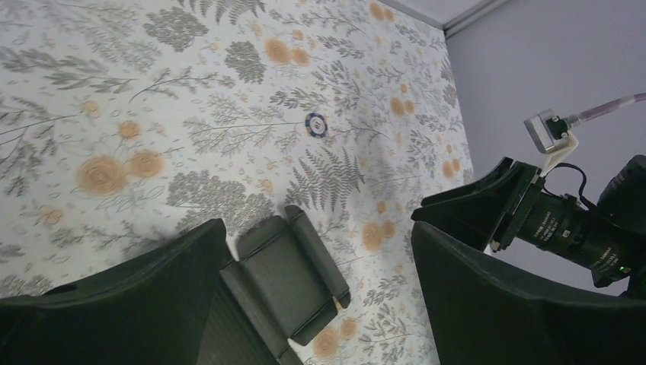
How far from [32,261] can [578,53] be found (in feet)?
2.975

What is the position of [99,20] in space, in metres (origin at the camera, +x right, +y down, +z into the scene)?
(-0.235, -0.173, 0.338)

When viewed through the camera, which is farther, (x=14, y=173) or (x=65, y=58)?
(x=65, y=58)

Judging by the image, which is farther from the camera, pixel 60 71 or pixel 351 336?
pixel 351 336

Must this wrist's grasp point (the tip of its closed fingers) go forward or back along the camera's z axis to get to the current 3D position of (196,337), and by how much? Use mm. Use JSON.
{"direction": "back", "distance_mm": 33}

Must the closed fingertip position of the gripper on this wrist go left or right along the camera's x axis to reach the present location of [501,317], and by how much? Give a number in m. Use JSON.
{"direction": "right", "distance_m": 0.044}

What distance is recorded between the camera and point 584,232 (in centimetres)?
31.4

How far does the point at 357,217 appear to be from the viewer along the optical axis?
508 mm

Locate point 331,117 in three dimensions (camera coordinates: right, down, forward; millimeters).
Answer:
(11, -108, 516)

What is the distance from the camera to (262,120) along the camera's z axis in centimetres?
43.6

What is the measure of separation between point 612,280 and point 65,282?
1.666 ft

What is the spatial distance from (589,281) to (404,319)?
1.392 ft

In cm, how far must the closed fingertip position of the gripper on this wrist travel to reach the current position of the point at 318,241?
28.7

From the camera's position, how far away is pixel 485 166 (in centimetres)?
79.1

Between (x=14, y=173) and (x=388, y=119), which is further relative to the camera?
(x=388, y=119)

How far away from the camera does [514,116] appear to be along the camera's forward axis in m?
0.742

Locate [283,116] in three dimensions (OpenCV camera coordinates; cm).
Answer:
(-5.8, -9.7, 45.8)

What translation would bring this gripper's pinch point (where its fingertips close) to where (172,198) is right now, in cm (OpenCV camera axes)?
(-16.0, -0.6, 19.8)

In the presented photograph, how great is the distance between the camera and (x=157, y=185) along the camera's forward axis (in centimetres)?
34.1

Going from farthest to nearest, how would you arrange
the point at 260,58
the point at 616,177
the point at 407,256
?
1. the point at 407,256
2. the point at 260,58
3. the point at 616,177

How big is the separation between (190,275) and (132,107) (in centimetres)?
30.0

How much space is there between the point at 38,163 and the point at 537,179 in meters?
0.457

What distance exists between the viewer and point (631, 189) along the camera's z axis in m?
0.284

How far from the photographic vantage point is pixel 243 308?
1.211 feet

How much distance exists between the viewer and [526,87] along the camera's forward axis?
725 millimetres

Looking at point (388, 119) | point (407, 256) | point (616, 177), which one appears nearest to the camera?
point (616, 177)

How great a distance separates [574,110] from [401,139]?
1.217 ft
